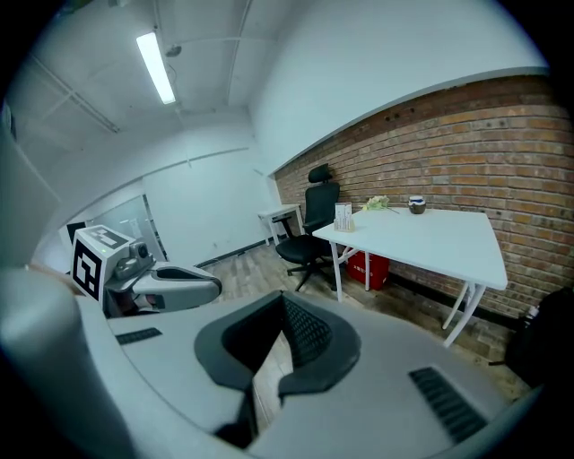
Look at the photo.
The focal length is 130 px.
depth order pixel 281,254 vs pixel 244,269 - farther ... pixel 244,269
pixel 345,148 depth (from camera) ... 1.10m
pixel 204,130 camera distance ... 2.17m
